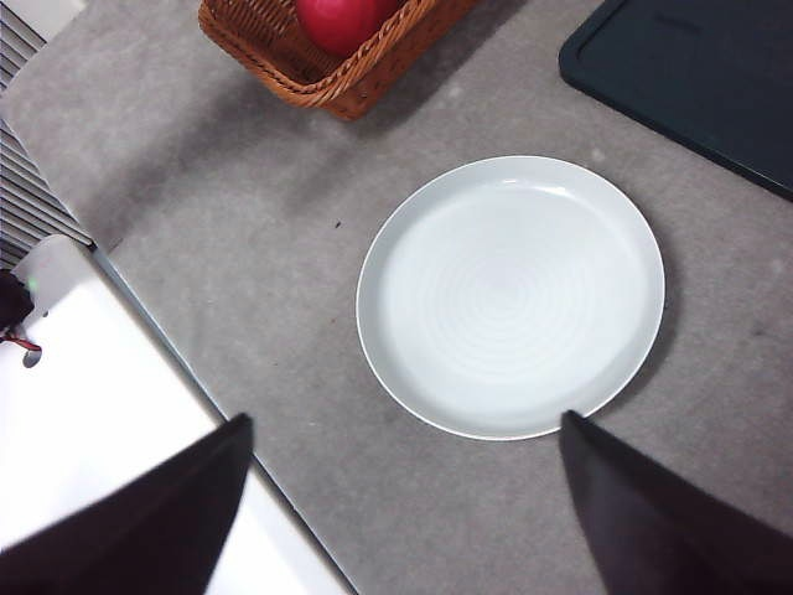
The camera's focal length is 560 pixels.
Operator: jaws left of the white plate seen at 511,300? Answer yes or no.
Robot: Yes
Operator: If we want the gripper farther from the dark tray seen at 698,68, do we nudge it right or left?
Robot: Left
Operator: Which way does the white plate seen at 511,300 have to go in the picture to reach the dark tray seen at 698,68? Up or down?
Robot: Up
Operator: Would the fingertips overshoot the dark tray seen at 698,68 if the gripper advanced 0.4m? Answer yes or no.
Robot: Yes
